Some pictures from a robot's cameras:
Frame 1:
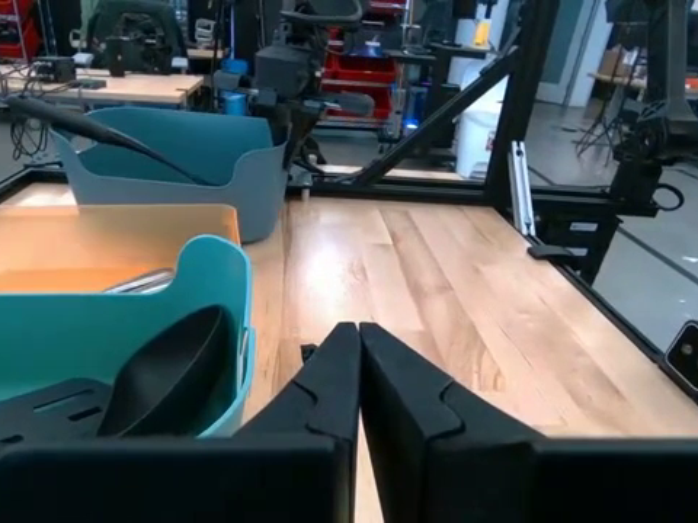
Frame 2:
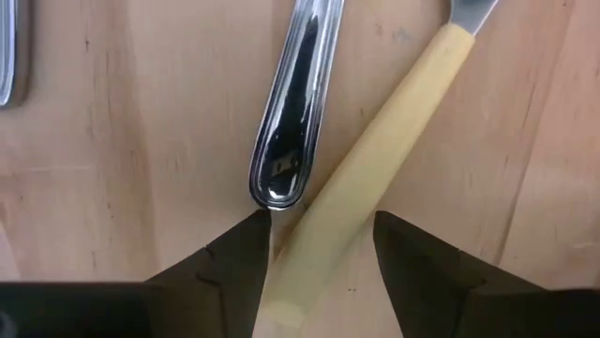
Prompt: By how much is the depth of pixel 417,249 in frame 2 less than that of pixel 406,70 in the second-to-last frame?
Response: 3.76 metres

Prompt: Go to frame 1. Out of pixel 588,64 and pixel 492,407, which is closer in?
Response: pixel 492,407

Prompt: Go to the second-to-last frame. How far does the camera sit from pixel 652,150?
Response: 0.77 metres

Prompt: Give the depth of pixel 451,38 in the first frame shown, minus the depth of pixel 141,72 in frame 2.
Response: 3.63 metres

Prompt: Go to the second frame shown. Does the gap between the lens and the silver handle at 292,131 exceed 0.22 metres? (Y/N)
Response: N

